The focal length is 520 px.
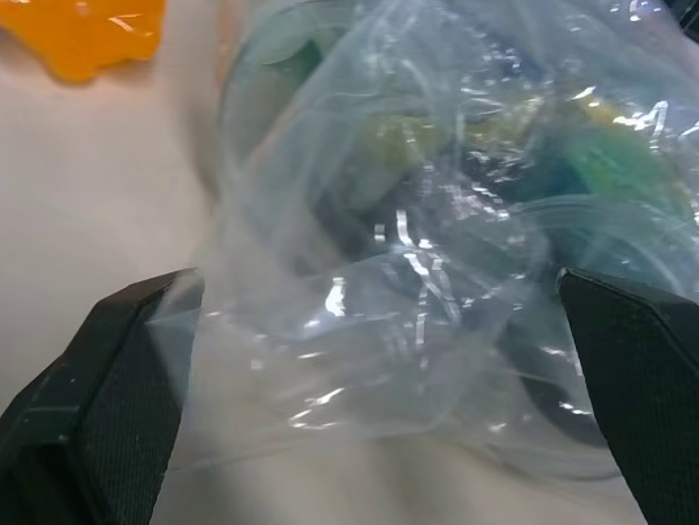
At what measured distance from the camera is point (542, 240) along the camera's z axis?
115mm

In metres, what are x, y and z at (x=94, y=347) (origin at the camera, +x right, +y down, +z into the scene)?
(-0.034, 0.012, 0.068)

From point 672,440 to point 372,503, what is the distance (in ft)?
0.235

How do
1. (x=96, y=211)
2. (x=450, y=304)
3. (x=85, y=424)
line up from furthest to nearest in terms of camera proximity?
(x=96, y=211), (x=450, y=304), (x=85, y=424)

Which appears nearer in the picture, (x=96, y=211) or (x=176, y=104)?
(x=96, y=211)

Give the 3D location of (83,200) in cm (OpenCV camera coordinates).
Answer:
(-8.0, -1.9, 15.3)

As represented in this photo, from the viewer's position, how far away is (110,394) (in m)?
0.065

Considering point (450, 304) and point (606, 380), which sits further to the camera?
point (450, 304)

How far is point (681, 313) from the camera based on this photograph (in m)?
0.076

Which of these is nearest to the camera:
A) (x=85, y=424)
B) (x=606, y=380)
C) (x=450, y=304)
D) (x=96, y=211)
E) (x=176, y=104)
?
(x=85, y=424)

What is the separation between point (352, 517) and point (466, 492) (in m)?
0.032

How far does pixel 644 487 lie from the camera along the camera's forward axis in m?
0.075

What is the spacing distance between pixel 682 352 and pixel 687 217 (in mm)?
68

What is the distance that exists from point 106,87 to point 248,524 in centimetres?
17.0

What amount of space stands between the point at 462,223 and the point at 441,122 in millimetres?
23

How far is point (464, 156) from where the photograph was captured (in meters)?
0.116

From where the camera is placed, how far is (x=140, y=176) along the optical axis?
0.170 m

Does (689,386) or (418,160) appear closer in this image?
(689,386)

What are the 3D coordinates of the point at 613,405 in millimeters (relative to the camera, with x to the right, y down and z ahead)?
(42, 23, 83)

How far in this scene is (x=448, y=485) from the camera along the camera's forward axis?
130 mm

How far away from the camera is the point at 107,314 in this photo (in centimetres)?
7.5

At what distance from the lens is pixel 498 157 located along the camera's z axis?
11.9cm

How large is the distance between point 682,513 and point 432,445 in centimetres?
6.9
